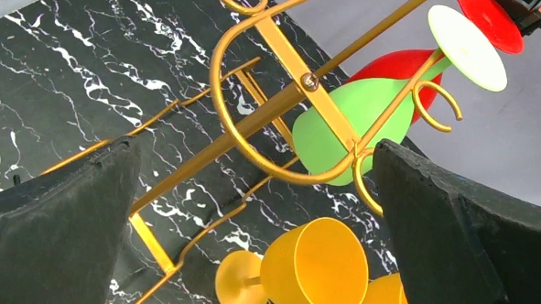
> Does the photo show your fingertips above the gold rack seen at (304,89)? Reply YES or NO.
NO
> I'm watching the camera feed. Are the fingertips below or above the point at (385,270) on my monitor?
above
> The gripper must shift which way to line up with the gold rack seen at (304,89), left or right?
right
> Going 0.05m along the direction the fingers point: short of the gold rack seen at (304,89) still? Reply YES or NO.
NO
